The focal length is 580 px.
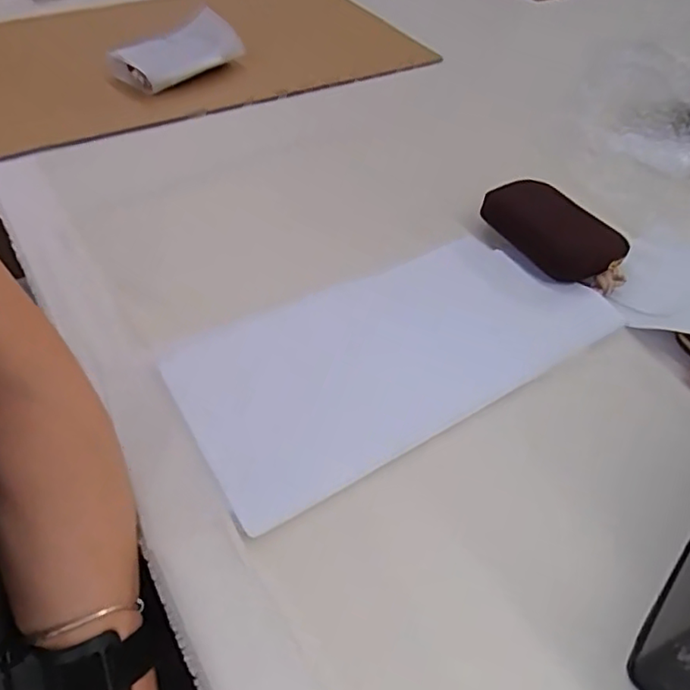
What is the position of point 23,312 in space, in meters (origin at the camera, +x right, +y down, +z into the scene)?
(-0.161, -0.016, 0.287)

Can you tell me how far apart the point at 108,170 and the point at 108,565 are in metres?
0.435

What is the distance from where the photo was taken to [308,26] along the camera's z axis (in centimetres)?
94.6

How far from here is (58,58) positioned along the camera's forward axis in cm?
77.8

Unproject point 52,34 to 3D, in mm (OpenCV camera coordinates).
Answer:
(-403, -428, 788)

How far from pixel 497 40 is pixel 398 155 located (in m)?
0.458

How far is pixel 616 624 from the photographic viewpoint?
29.5 cm

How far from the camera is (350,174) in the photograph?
0.678 m

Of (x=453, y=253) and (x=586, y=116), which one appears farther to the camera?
(x=586, y=116)

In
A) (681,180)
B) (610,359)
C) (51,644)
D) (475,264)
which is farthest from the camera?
(681,180)

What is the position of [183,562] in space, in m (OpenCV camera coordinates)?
(-0.087, 0.117, 0.311)

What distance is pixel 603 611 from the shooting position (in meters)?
0.298

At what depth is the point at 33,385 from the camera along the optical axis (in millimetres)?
283

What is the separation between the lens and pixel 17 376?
0.911 feet

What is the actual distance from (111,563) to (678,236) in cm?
50.9

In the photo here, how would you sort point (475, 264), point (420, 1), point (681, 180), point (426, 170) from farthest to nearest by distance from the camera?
point (420, 1) → point (426, 170) → point (681, 180) → point (475, 264)

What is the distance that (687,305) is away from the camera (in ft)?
1.417

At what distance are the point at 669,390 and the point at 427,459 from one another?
0.182m

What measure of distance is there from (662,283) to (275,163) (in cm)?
42.8

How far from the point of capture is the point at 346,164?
2.227 feet

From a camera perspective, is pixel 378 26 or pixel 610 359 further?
pixel 378 26

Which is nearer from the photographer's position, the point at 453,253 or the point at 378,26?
the point at 453,253

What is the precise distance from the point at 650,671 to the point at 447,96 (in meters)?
0.615
